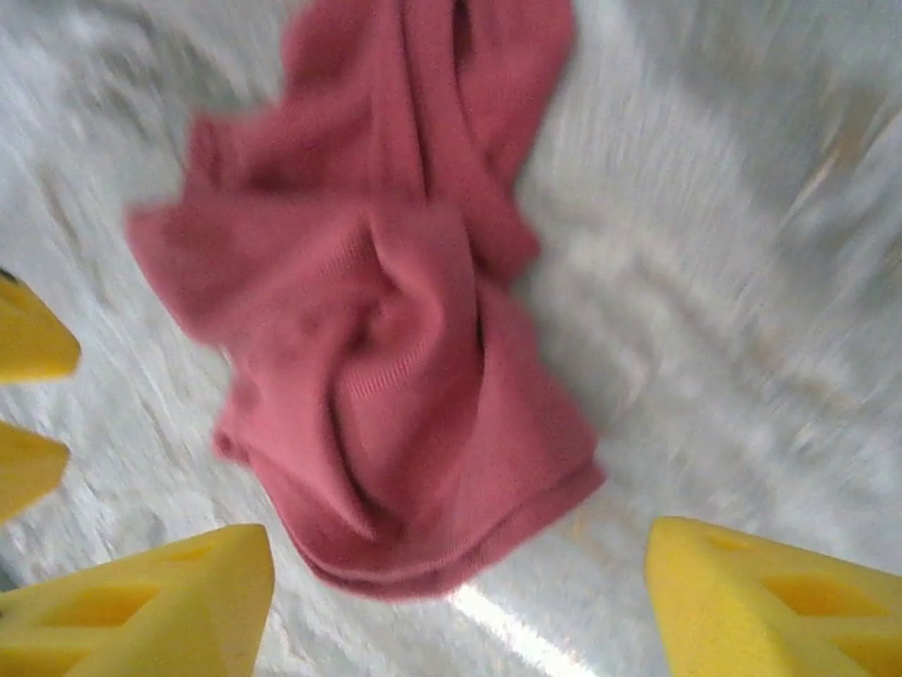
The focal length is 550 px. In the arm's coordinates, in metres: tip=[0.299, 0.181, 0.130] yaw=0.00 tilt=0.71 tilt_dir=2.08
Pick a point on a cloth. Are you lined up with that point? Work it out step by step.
Cloth: pixel (343, 243)
Going straight down, the gripper lands at: (548, 502)
Error right in the image ≈ -0.051 m
Error up in the image ≈ 0.074 m
Image right, in the arm's axes = (cos(yaw), sin(yaw)) = (cos(0.00), sin(0.00)) = (1.000, 0.000)
Image up, in the arm's axes = (-sin(yaw), cos(yaw)) = (0.000, 1.000)
Move = error right × image right + error up × image up = -0.051 × (1.000, 0.000) + 0.074 × (0.000, 1.000) = (-0.051, 0.074) m
Target = tip + move = (0.299, 0.181) + (-0.051, 0.074) = (0.248, 0.255) m
Distance to move = √((-0.051)² + 0.074²) = 0.090 m
Lined up (within 0.02 m)? 0.090 ≥ 0.02, so no
